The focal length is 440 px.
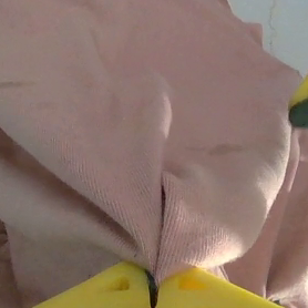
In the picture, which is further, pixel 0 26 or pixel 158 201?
pixel 0 26

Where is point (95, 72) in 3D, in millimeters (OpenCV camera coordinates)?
(-40, -56, 296)

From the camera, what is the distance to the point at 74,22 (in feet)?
1.063

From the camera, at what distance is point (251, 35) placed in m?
0.396

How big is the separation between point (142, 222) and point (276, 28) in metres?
0.370

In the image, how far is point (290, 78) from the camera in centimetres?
37.7

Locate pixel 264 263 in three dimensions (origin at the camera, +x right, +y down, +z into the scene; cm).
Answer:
(7.2, 7.1, 29.2)

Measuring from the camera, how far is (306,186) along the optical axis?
33.8 cm

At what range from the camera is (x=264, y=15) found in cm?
42.4

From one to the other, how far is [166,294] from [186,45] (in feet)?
0.990

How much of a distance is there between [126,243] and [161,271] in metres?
0.019

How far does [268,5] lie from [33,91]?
27.6cm

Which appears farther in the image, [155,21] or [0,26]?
[155,21]

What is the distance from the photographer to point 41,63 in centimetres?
29.0

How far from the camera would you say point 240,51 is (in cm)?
37.5

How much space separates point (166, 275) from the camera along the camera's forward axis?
8.5 centimetres
